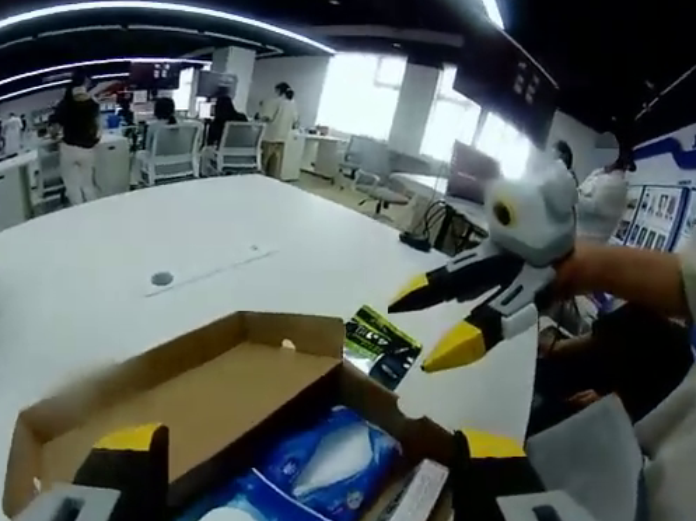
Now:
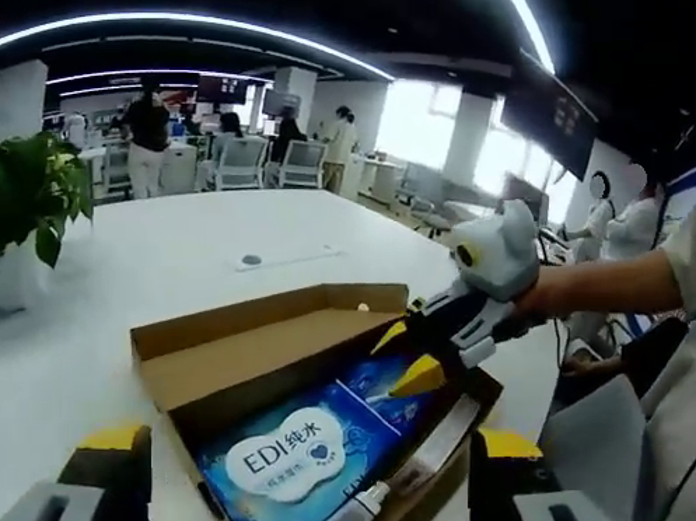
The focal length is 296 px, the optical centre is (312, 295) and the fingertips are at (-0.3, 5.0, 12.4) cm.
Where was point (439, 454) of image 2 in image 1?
out of view
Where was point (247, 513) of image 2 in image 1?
out of view
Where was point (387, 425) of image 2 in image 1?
[323, 519]
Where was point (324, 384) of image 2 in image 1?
[237, 477]
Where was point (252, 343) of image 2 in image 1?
[161, 406]
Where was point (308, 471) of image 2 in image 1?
out of view
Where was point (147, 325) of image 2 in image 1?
[36, 402]
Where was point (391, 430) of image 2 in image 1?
out of view
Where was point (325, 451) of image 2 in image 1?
out of view
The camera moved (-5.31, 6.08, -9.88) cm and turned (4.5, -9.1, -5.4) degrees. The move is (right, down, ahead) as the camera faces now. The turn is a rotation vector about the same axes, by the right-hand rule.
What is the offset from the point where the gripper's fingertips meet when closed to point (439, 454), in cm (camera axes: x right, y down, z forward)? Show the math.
In image 1: out of view, so can't triangulate
Depth by eye ~ 21.3 cm
Right of the camera ~ 11.0 cm
Down from the camera ~ 13.8 cm
Offset = (right, down, depth) - fingertips = (11.0, 13.8, 21.3) - (-0.3, 5.0, 12.4) = (11.3, 8.8, 8.9) cm
Between the fingers? no
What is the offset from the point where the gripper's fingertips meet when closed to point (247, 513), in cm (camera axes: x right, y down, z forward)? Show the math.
In image 1: out of view, so can't triangulate
Depth by eye ~ 17.3 cm
Right of the camera ~ -4.9 cm
Down from the camera ~ 16.3 cm
Offset = (right, down, depth) - fingertips = (-4.9, 16.3, 17.3) - (-0.3, 5.0, 12.4) = (-4.6, 11.3, 4.9) cm
Between the fingers? no
